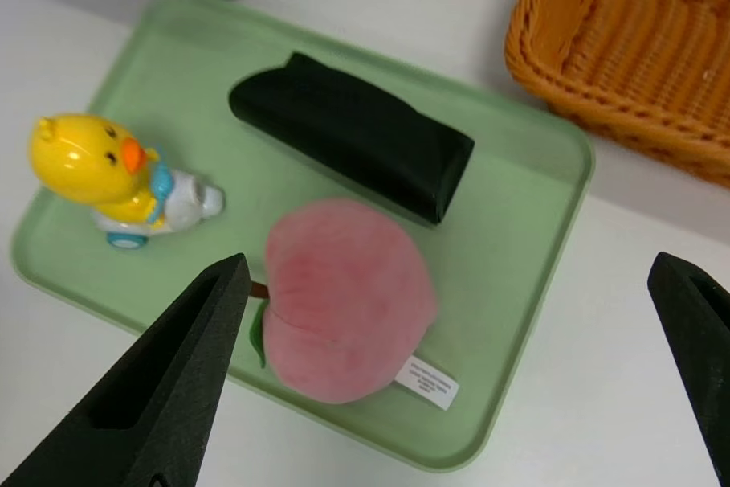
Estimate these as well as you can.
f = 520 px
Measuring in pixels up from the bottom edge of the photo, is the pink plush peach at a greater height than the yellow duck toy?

no

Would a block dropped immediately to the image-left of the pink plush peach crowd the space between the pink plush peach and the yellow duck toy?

yes

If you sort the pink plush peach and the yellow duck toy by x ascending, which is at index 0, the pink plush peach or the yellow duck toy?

the yellow duck toy

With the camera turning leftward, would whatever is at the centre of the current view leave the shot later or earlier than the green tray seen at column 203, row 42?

earlier

